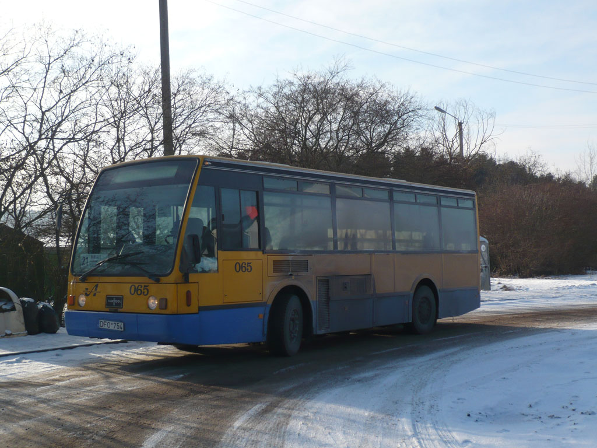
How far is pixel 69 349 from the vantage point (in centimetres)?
1110

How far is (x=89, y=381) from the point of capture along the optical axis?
8.42m

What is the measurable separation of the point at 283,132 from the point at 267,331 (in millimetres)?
17594

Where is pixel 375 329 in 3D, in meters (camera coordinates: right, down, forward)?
(1.79, 2.46, 15.24)

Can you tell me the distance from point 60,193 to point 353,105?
49.5ft

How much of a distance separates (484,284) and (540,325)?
1150 cm

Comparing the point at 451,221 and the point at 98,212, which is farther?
the point at 451,221

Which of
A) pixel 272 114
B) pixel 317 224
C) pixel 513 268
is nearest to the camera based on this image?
pixel 317 224

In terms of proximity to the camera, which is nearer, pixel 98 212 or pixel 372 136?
pixel 98 212

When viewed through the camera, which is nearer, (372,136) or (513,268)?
(372,136)

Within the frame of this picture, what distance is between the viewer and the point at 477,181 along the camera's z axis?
2357 inches

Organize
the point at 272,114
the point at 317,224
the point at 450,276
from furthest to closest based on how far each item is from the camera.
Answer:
the point at 272,114, the point at 450,276, the point at 317,224

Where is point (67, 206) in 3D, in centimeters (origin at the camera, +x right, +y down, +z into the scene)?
(-576, -44, 1631)

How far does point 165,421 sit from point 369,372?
11.5ft

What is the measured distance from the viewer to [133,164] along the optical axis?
9.88 metres

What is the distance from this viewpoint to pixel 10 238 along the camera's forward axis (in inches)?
615

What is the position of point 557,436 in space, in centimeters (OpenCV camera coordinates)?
(226, 184, 569)

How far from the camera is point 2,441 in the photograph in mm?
5695

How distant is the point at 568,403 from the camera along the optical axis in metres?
6.83

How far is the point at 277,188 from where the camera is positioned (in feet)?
34.7

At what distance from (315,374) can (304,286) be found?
2.11 m

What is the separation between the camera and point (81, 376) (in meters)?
8.74

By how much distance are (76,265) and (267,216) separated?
9.80 ft
